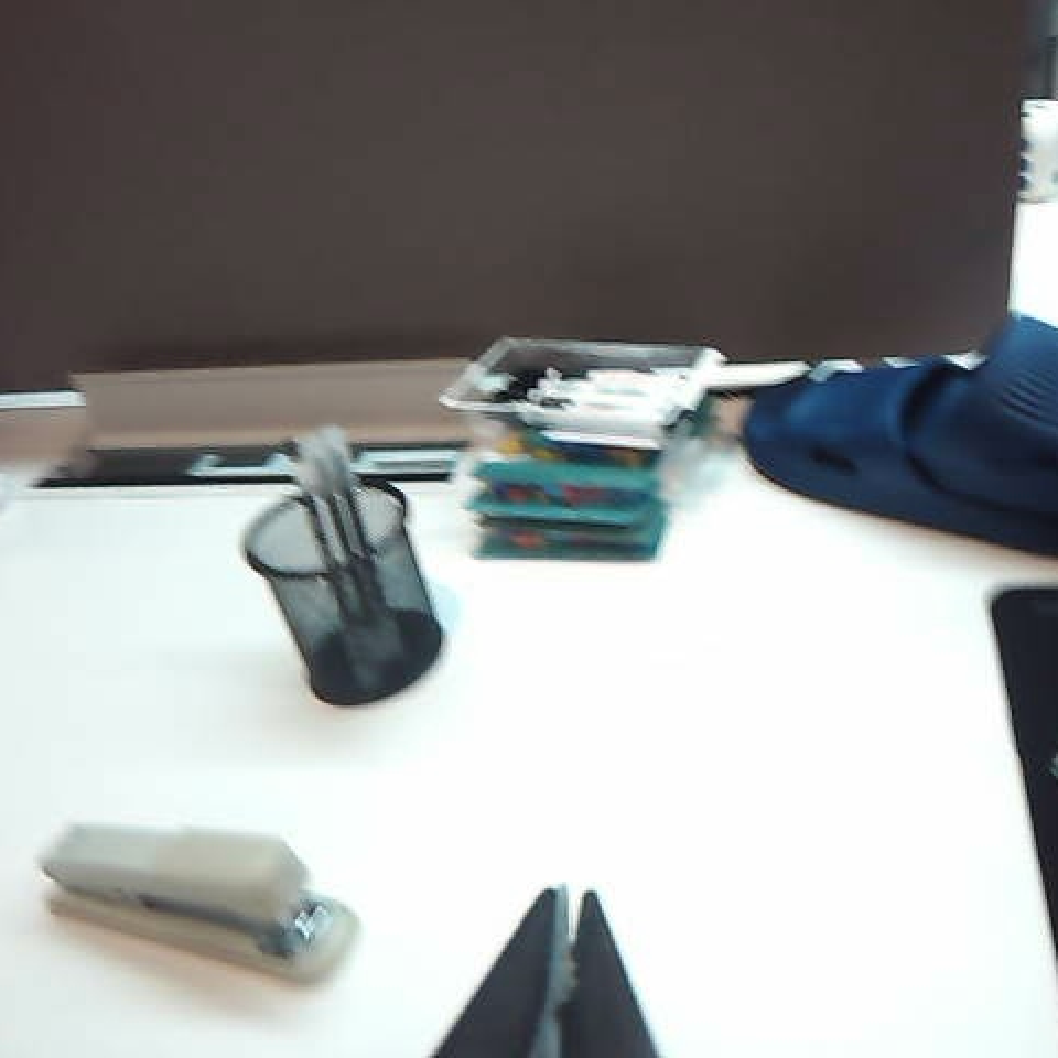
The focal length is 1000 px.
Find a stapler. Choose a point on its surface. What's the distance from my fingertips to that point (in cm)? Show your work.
Where the fingertips would meet: pixel (569, 915), depth: about 9.6 cm
Stapler: pixel (221, 893), depth: about 42.2 cm
Forward = object depth - fingertip depth = 42.2 - 9.6 = 32.6 cm
Right of the fingertips: about -17.6 cm
Down from the fingertips: about 11.7 cm
Distance = sqrt(forward^2 + right^2 + down^2) = sqrt(32.6^2 + (-17.6)^2 + 11.7^2) = 38.9 cm
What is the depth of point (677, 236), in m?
0.76
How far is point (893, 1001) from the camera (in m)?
0.40
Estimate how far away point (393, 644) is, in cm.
56.6
